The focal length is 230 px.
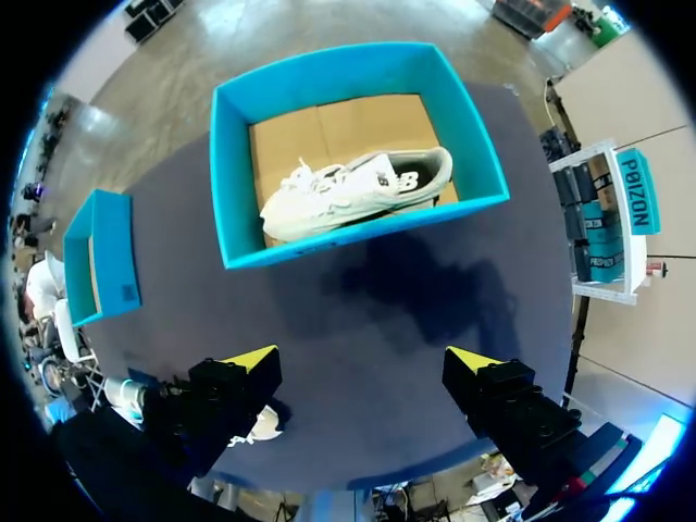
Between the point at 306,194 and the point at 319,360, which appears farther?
the point at 319,360

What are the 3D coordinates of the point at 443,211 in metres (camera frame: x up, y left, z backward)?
(0.064, -0.091, -0.246)

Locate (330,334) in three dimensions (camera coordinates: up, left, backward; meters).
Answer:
(-0.118, 0.059, -0.388)

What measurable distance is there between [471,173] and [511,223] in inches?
6.53

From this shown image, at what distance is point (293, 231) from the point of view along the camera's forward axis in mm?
313

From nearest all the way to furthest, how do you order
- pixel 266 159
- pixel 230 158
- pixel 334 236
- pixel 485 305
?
1. pixel 334 236
2. pixel 230 158
3. pixel 266 159
4. pixel 485 305

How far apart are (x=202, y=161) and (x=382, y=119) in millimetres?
383

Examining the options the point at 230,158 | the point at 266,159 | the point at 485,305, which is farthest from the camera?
the point at 485,305

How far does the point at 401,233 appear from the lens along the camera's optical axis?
38.5 centimetres

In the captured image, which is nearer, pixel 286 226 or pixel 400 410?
pixel 286 226

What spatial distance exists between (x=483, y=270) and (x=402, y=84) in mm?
396

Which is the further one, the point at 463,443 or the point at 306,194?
the point at 463,443

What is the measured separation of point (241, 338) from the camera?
0.381 metres

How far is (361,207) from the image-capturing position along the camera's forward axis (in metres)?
0.288

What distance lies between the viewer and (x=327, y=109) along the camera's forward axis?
14.29 inches

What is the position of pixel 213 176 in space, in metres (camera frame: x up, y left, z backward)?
(0.116, 0.192, -0.231)

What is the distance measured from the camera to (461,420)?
40.8cm

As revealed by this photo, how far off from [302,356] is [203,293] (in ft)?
0.771

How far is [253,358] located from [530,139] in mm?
657

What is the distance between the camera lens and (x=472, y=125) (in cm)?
26.0

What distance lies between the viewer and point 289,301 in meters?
0.382

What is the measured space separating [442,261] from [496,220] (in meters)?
0.149

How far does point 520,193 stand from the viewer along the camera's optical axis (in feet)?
1.288
